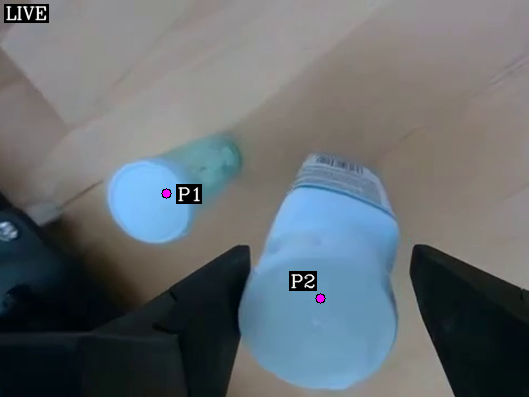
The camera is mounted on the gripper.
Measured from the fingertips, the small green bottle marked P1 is five centimetres away.
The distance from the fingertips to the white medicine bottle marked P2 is three centimetres.
